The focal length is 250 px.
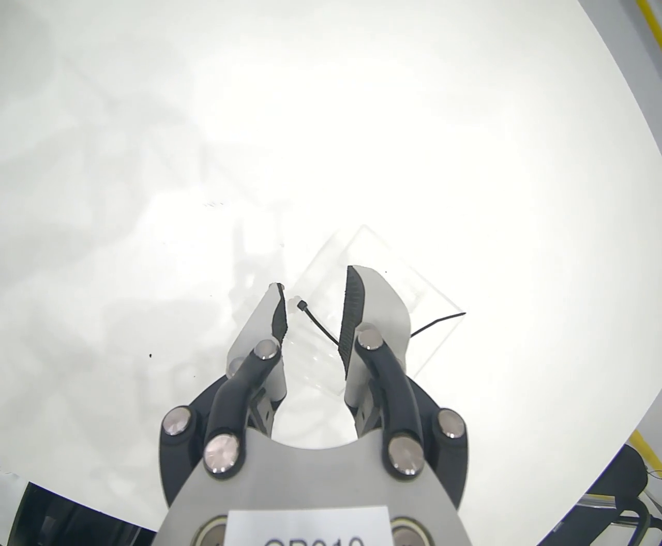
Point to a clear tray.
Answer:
(419,289)

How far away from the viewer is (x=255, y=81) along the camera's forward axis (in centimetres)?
16.6

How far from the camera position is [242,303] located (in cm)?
18.3

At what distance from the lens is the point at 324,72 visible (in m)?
0.174

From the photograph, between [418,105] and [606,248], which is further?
[606,248]

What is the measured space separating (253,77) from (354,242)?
132 mm

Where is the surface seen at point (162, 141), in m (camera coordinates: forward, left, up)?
(0.159, 0.108, 0.075)

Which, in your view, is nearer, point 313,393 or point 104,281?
point 104,281

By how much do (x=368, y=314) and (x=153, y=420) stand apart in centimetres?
18.6

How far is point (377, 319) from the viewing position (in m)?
0.094

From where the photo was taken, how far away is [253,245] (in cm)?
18.1

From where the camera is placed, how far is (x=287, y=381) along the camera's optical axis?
0.195m

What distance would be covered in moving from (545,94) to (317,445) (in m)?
0.361

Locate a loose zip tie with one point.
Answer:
(320,325)

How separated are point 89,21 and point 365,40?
181mm

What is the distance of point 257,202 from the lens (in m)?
0.178

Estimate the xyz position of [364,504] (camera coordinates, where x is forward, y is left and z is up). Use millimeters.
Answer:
(47, -7, -49)

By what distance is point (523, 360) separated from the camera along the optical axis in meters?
0.248
